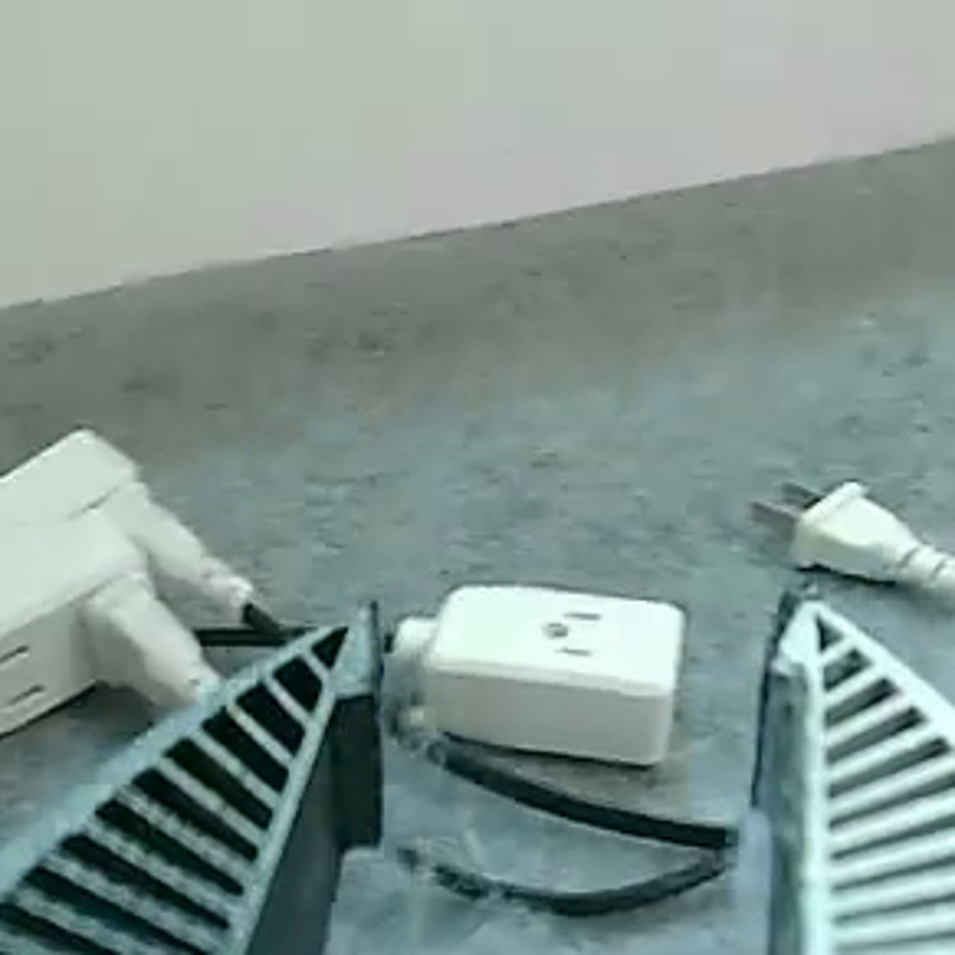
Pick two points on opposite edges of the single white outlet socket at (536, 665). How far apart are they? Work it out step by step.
True size ≈ 3.5 cm
Edge pixels: (526, 751), (546, 589)
Size in pixels = √((546 - 526)² + (751 - 589)²) = 163 px
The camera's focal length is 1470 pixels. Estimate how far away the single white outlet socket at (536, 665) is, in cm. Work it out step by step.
Depth = focal length × true size / size in pixels = 1470 × 3.5 / 163 = 31.6 cm
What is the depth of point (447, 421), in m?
0.419
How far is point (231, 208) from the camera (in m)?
0.508
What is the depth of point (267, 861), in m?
0.102
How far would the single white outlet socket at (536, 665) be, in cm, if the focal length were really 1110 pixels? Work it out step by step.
Depth = focal length × true size / size in pixels = 1110 × 3.5 / 163 = 23.8 cm
